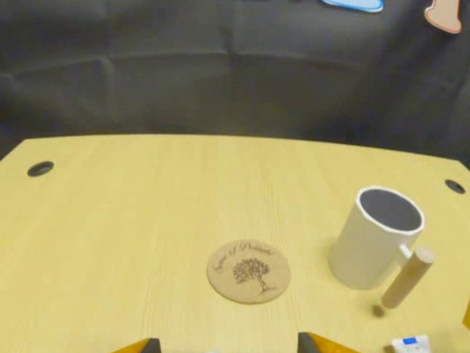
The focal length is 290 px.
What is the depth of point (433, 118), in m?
0.658
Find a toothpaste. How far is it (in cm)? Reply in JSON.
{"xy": [412, 347], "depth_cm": 21.8}
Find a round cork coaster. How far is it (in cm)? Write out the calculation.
Location: (248, 268)
Endpoints: (207, 271), (290, 271)
Size in pixels = 290 - 207 = 83 px
Real size ≈ 9.3 cm
Depth = focal length × real size / size in pixels = 290 × 9.3 / 83 = 32.5 cm
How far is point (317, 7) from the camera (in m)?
0.523
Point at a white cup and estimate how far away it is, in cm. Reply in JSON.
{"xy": [372, 250], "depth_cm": 26.6}
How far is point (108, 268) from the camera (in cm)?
30.0
